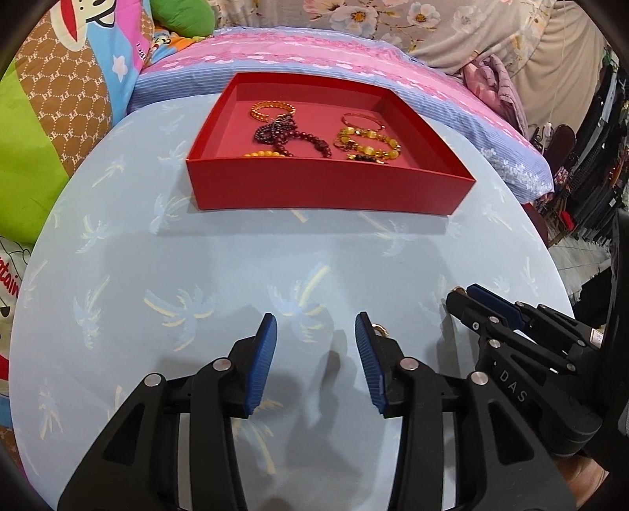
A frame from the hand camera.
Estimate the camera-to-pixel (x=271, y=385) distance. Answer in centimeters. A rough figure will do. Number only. 12
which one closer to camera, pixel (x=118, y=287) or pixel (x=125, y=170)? pixel (x=118, y=287)
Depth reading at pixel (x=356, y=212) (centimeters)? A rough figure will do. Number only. 20
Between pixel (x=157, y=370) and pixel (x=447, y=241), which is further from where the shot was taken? pixel (x=447, y=241)
